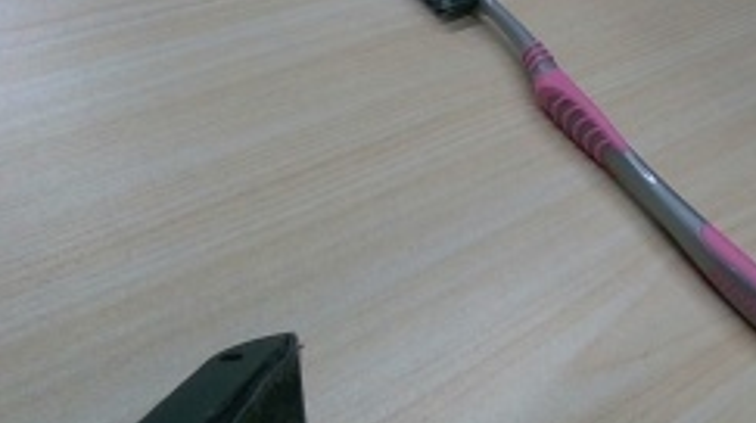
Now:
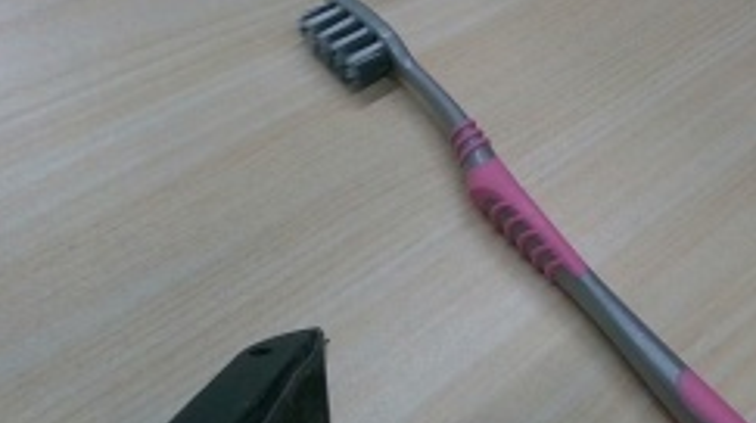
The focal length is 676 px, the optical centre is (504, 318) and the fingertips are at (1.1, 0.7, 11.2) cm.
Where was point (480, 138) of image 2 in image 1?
[545, 54]
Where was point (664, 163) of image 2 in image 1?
[691, 99]
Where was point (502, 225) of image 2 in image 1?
[561, 118]
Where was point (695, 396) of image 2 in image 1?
[715, 244]
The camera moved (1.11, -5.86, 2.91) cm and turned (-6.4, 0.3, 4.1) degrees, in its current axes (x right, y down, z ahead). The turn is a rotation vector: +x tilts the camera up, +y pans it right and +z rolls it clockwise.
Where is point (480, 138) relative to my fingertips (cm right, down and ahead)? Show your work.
Match in image 1: (545, 54)
Lens distortion: small
Corrected for the turn = (545, 54) rotated by (6.4, -0.3, -4.1) degrees = (521, -40)
Shift in y = -40 - 138 = -178 px
Pixels from centre = -40 - 318 = -358 px
Depth = (focal length * move down - pixels from centre * move ahead) / shift = (676 * (-5.86) - (-358) * 2.91) / (-178) = (-3961.36 - (-1041.78)) / (-178) = -2919.58 / (-178) = 16.4 cm
Right of the camera = (x - centre x) * depth / focal length = (480 - 504) * 16.4 / 676 = -0.6 cm
Down from the camera = (y - centre y) * depth / focal length = (138 - 318) * 16.4 / 676 = -4.4 cm
Offset = (right, down, depth) - fingertips = (-0.6, -4.4, 16.4) - (1.1, 0.7, 11.2) = (-1.7, -5.1, 5.2) cm
Between the fingers? no
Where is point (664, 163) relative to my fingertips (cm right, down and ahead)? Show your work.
Match in image 1: (691, 99)
Lens distortion: small
Corrected for the turn = (691, 99) rotated by (6.4, -0.3, -4.1) degrees = (676, -1)
Shift in y = -1 - 163 = -164 px
Pixels from centre = -1 - 318 = -319 px
Depth = (focal length * move down - pixels from centre * move ahead) / shift = (676 * (-5.86) - (-319) * 2.91) / (-164) = (-3961.36 - (-928.29)) / (-164) = -3033.07 / (-164) = 18.5 cm
Right of the camera = (x - centre x) * depth / focal length = (664 - 504) * 18.5 / 676 = 4.4 cm
Down from the camera = (y - centre y) * depth / focal length = (163 - 318) * 18.5 / 676 = -4.2 cm
Offset = (right, down, depth) - fingertips = (4.4, -4.2, 18.5) - (1.1, 0.7, 11.2) = (3.3, -4.9, 7.3) cm
Between the fingers? no
